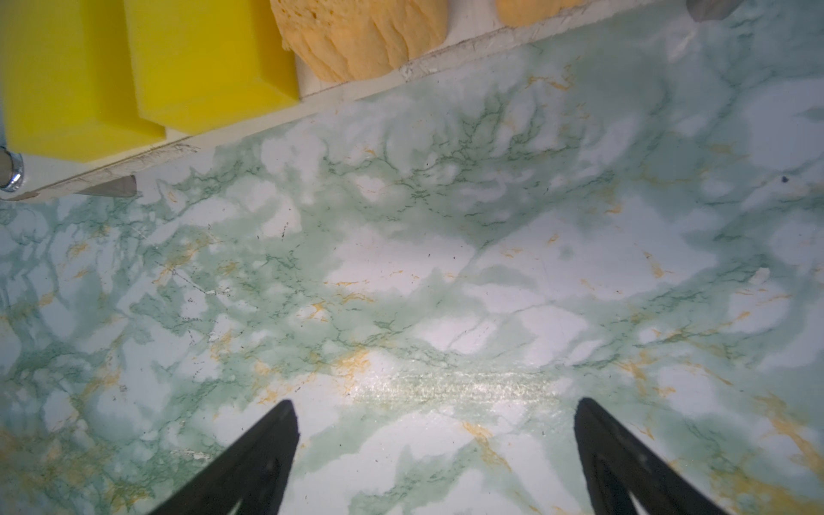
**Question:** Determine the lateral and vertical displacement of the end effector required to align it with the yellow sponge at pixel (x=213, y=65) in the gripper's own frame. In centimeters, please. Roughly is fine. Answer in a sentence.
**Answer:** Move 10 cm to the left and 10 cm up.

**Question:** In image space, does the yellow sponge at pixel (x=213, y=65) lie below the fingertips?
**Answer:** No.

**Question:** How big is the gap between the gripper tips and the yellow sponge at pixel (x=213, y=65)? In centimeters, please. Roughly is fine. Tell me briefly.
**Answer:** Looks like 16 cm.

